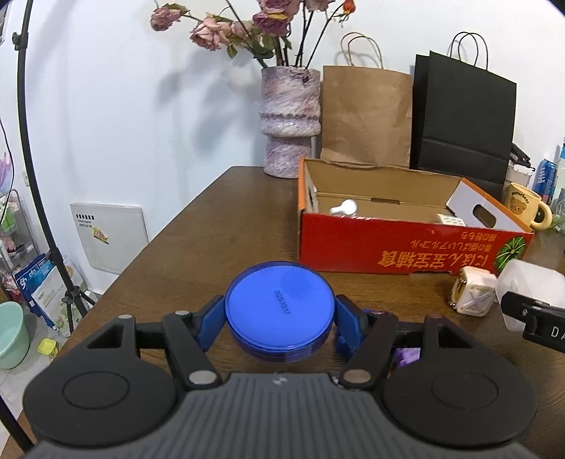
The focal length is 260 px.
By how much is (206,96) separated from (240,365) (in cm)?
63.8

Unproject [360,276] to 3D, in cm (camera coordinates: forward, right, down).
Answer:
(27.5, 8.6, 4.4)

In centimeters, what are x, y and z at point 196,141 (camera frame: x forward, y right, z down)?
(65.9, -23.0, -25.8)

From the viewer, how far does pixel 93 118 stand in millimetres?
650

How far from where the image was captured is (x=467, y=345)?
0.068 meters

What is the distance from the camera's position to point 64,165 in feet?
2.472

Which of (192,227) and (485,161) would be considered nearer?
(192,227)

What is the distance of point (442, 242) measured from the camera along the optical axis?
0.810ft

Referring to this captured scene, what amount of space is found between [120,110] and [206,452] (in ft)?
2.869

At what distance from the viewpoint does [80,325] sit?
19.0 centimetres

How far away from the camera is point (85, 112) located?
2.104 ft

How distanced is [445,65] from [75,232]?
4.605 ft

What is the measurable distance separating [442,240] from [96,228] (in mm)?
1103

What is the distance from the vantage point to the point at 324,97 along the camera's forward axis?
1.725 ft

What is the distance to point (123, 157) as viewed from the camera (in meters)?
0.711

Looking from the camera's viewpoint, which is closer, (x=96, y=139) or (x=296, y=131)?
(x=296, y=131)

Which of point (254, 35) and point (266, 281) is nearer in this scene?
point (266, 281)
